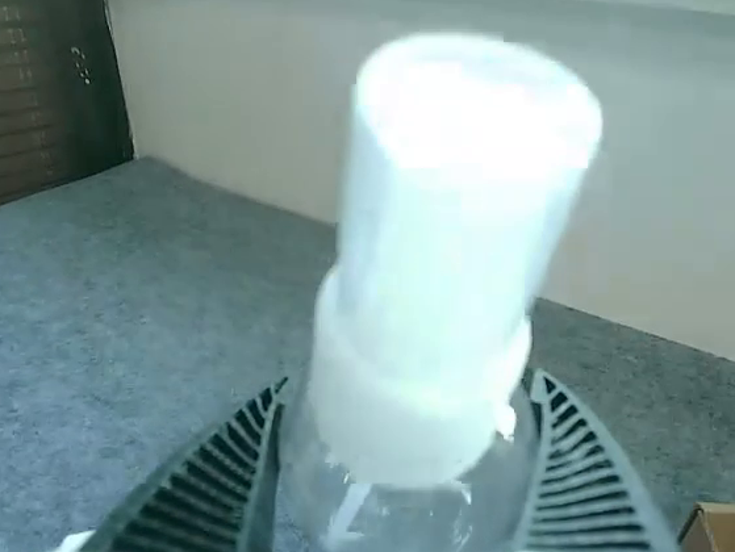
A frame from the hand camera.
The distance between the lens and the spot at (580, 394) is 41.0 centimeters.
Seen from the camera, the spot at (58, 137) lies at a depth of 70.6 centimeters.
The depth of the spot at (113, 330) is 46.3 centimeters.
